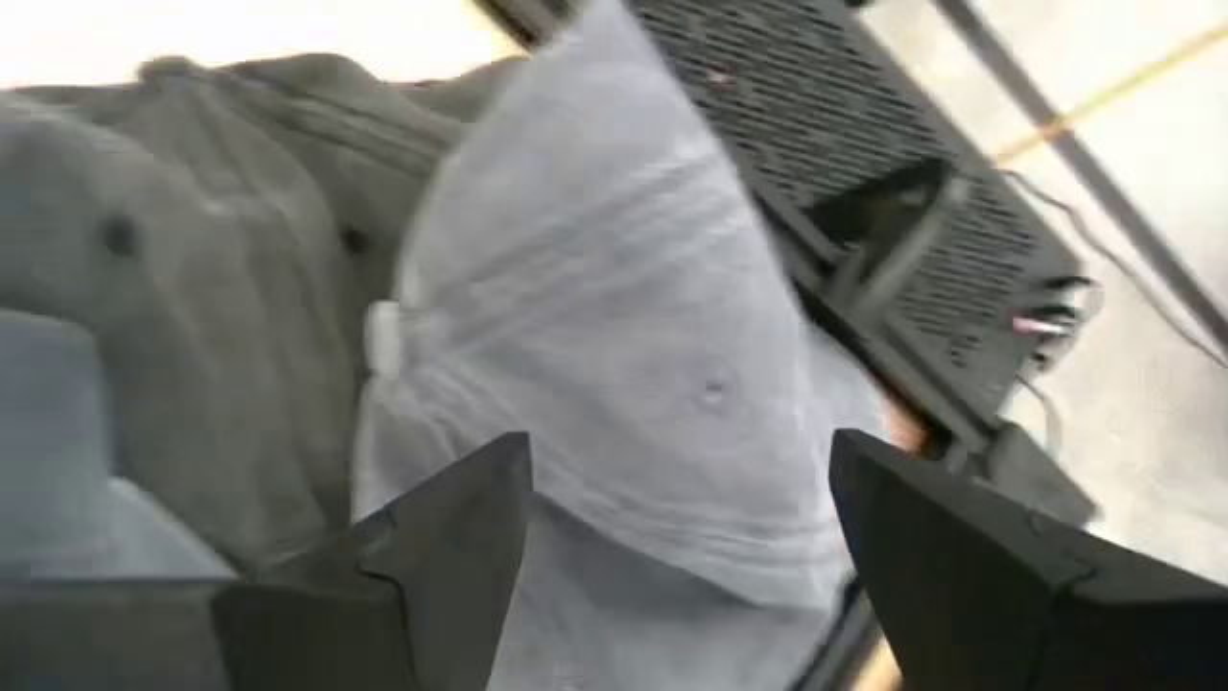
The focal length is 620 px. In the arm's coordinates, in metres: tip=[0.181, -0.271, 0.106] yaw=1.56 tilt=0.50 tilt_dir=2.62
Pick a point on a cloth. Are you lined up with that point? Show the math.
Cloth: pixel (590, 323)
Spot straight below the gripper: (630, 439)
Error right in the picture ≈ -0.010 m
Error up in the picture ≈ 0.026 m
Picture right, in the arm's axes = (cos(yaw), sin(yaw)) = (cos(1.56), sin(1.56)) = (0.011, 1.000)
Picture up, in the arm's axes = (-sin(yaw), cos(yaw)) = (-1.000, 0.011)
Move = error right · picture right + error up · picture up = -0.010 · (0.011, 1.000) + 0.026 · (-1.000, 0.011) = (-0.026, -0.010) m
New position = tip + move = (0.181, -0.271) + (-0.026, -0.010) = (0.155, -0.281) m
Length of the move = √((-0.026)² + (-0.010)²) = 0.028 m
Lined up (within 0.02 m)? 0.028 ≥ 0.02, so no
